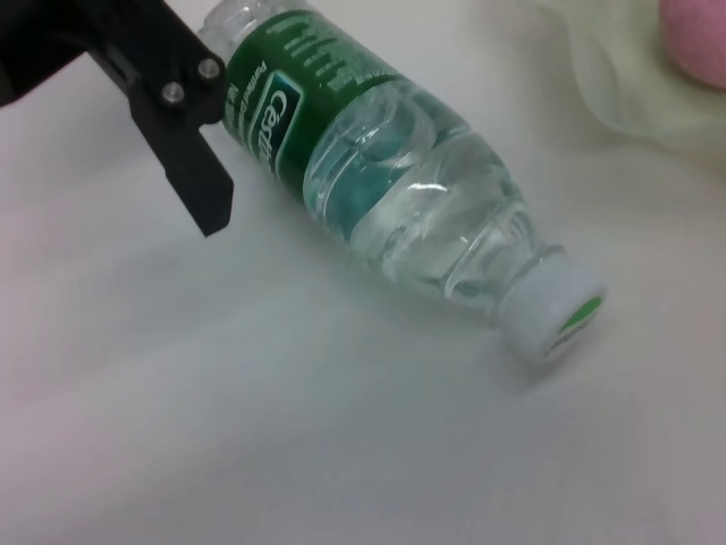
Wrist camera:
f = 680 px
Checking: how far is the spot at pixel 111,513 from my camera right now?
The camera is 23.0 cm from the spot at pixel 111,513.
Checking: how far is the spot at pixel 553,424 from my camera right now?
The camera is 22.2 cm from the spot at pixel 553,424.
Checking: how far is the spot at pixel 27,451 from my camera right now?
The camera is 24.5 cm from the spot at pixel 27,451.
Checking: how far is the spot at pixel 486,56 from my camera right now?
The camera is 30.7 cm from the spot at pixel 486,56.
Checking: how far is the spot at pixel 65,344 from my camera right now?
The camera is 26.5 cm from the spot at pixel 65,344.
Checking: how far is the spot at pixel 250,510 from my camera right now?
The camera is 22.3 cm from the spot at pixel 250,510.
